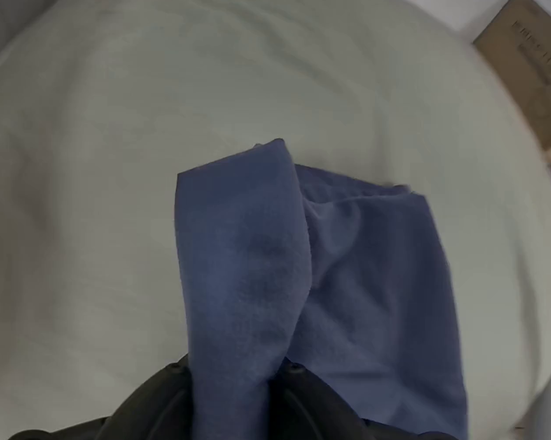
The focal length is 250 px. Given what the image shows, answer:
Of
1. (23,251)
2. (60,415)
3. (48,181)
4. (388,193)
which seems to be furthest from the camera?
(388,193)

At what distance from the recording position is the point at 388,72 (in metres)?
0.28

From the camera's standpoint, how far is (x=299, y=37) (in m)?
0.26

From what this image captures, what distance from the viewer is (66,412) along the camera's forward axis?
0.289 feet

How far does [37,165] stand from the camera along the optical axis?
0.448ft

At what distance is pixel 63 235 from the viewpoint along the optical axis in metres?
0.13

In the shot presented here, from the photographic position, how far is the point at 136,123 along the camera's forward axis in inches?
6.62

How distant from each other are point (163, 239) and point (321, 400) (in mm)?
127

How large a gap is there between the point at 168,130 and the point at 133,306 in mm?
131

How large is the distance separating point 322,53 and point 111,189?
10.64 inches

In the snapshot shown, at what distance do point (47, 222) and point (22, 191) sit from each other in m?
0.05

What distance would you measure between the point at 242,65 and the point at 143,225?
180mm

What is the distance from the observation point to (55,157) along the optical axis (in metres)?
0.14

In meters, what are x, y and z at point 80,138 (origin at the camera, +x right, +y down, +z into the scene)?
(-0.153, -0.072, 0.153)

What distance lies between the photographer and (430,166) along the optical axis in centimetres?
23.5

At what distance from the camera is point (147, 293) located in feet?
0.43

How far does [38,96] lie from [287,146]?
0.26 meters

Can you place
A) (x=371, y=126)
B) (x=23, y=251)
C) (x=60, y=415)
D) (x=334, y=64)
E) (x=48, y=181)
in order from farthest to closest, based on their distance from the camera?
(x=334, y=64) > (x=371, y=126) > (x=48, y=181) > (x=23, y=251) > (x=60, y=415)

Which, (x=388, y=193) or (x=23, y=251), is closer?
(x=23, y=251)

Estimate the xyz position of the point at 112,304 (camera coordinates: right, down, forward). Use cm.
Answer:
(-9.9, 5.1, 12.4)

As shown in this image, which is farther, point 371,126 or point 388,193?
point 371,126

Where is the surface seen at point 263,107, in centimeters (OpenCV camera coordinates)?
(-0.7, -9.7, 20.1)

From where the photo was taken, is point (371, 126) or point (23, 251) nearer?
point (23, 251)
